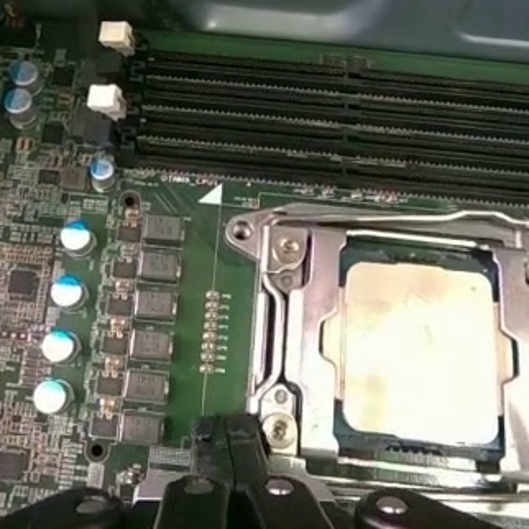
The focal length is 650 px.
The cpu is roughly 44 millimeters across.
